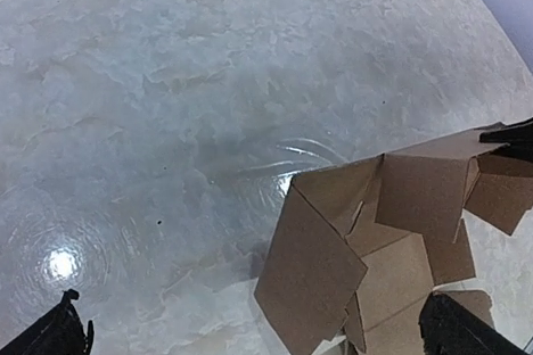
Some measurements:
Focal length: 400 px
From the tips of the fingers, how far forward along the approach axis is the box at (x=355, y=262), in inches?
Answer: around 2.5 in
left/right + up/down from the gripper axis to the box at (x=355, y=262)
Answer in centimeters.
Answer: right by 4.8 cm, then down by 4.2 cm
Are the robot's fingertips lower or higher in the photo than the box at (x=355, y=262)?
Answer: lower
